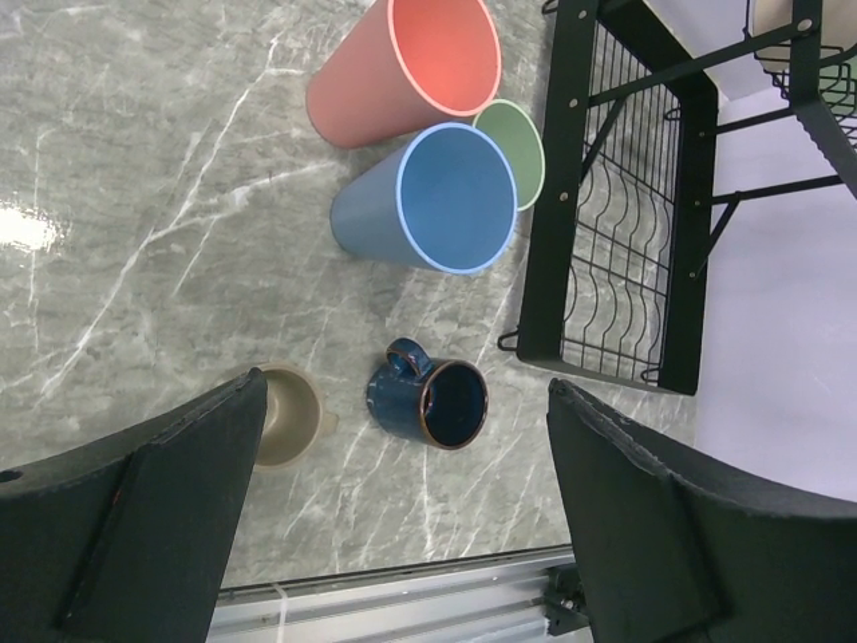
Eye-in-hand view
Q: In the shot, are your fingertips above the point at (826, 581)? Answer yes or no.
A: Yes
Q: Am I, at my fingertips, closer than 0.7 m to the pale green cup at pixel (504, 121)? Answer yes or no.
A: Yes
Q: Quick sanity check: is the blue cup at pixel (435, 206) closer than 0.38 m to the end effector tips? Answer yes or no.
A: Yes
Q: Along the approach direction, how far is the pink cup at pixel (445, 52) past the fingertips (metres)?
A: 0.277 m
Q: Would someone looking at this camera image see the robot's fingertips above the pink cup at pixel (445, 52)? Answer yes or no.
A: No
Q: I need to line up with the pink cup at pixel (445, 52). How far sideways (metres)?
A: 0.015 m right
